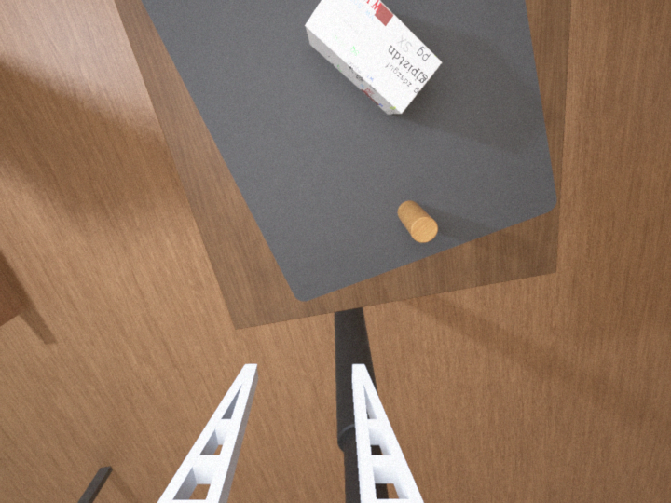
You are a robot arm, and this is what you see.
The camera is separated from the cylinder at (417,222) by 392 millimeters.
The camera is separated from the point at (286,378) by 1630 millimeters.
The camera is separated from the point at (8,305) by 1393 millimeters.
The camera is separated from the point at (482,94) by 420 millimeters.
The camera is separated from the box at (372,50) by 321 millimeters.
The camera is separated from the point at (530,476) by 1926 millimeters.
